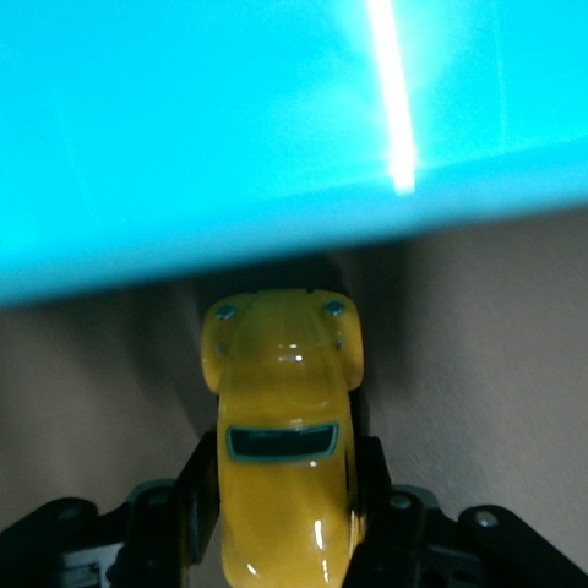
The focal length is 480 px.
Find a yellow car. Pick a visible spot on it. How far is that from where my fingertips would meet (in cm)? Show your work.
Where the fingertips would meet: pixel (291, 478), depth: about 16.4 cm
Yellow car: pixel (281, 349), depth: about 13.5 cm
Ahead = object depth - fingertip depth = 13.5 - 16.4 = -2.9 cm
Right of the fingertips: about -0.1 cm
Down from the fingertips: about -4.8 cm
Straight-line distance = sqrt(ahead^2 + right^2 + down^2) = sqrt((-2.9)^2 + (-0.1)^2 + (-4.8)^2) = 5.6 cm
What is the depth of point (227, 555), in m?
0.130
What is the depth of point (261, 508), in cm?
12.6
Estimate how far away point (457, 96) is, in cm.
14.0
